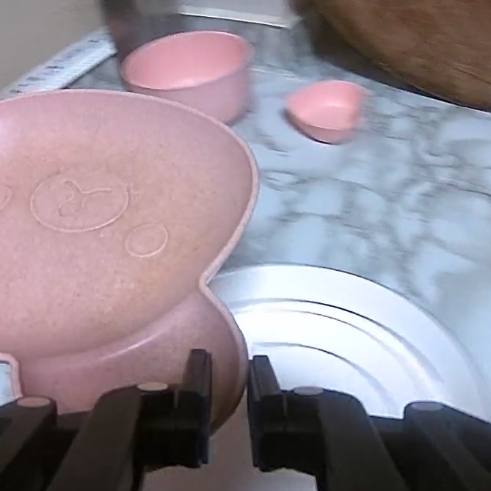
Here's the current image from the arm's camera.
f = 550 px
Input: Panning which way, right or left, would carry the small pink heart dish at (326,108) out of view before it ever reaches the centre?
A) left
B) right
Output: A)
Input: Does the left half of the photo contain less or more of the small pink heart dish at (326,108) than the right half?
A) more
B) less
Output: B)
